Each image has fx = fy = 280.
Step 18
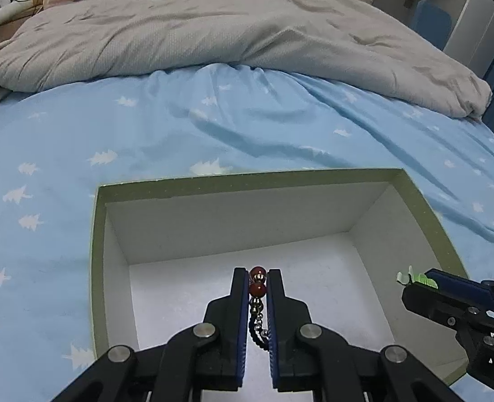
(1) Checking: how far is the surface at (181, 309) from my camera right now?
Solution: about 21.6 cm
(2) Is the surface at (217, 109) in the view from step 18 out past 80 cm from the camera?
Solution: no
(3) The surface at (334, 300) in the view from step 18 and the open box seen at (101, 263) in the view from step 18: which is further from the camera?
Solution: the surface at (334, 300) in the view from step 18
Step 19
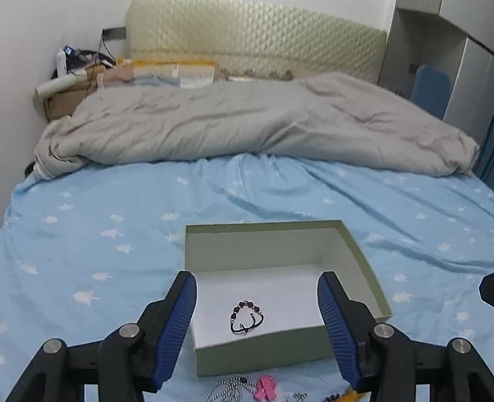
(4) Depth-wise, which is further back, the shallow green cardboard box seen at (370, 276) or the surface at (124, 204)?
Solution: the surface at (124, 204)
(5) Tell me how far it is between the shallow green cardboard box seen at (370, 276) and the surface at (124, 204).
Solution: about 49.9 cm
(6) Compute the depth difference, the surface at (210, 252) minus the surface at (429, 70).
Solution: about -94.9 cm
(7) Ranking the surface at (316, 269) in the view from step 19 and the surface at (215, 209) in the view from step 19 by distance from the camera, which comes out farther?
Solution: the surface at (215, 209) in the view from step 19
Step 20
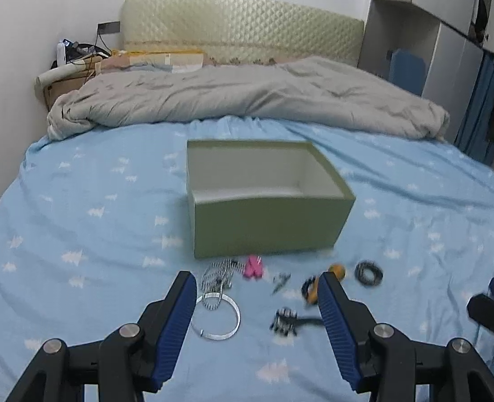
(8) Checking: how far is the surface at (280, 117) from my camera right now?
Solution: about 89.4 cm
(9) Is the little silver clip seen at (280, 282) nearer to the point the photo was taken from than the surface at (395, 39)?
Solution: yes
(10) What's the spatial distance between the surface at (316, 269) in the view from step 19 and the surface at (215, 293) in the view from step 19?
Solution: about 18.2 cm
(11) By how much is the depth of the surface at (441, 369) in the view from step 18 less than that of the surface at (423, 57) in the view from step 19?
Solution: 152.4 cm
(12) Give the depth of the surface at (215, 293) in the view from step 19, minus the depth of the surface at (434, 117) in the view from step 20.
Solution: -60.0 cm
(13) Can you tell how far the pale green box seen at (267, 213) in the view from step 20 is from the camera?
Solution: about 38.1 cm
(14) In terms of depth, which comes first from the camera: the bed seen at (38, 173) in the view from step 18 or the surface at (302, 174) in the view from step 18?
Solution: the surface at (302, 174) in the view from step 18
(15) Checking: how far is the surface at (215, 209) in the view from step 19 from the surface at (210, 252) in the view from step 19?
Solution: about 17.4 cm
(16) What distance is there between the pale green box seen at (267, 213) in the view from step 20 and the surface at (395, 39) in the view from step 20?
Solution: about 236.8 cm
